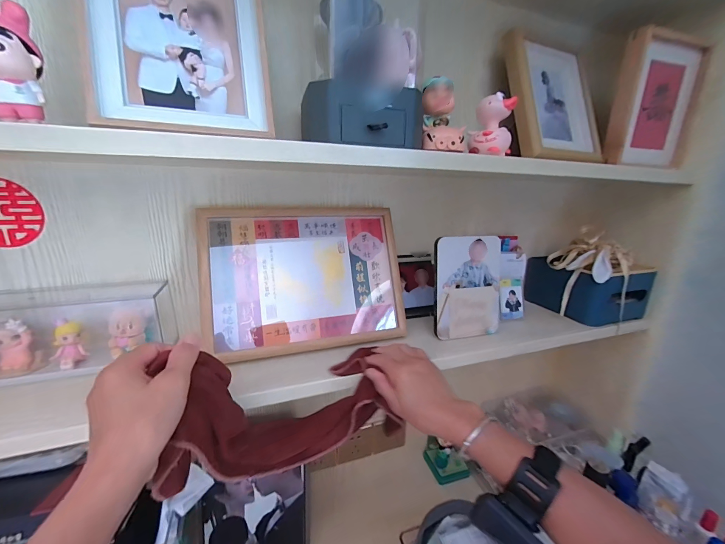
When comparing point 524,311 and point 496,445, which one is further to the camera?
point 524,311

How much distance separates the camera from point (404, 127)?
0.379m

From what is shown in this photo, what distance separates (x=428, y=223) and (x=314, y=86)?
0.352m

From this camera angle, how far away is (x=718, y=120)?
0.512 m

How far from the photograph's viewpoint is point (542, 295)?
67.9 centimetres

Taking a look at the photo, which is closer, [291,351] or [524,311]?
[291,351]

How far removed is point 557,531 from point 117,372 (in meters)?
0.421

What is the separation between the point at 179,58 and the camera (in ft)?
1.151

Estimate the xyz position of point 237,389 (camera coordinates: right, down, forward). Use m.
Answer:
(-0.165, 0.154, 0.403)

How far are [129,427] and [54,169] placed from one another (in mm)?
381

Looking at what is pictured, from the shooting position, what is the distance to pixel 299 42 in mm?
446

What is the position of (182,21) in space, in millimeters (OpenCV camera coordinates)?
(-209, -290, 355)

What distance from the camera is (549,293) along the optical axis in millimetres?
662

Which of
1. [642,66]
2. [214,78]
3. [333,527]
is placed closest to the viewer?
[214,78]

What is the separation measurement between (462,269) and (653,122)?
47.0cm

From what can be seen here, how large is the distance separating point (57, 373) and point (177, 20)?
47.2 cm

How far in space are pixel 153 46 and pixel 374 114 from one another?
10.10 inches

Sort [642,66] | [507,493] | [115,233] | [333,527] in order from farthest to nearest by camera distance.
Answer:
[333,527] > [642,66] > [115,233] > [507,493]

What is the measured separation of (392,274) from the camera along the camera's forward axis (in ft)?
1.760

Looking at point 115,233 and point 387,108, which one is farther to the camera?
point 115,233

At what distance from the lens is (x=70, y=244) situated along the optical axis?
0.432 metres

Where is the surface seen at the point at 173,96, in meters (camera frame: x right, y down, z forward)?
(-0.216, -0.200, 0.349)

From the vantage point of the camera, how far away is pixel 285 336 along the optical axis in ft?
1.569
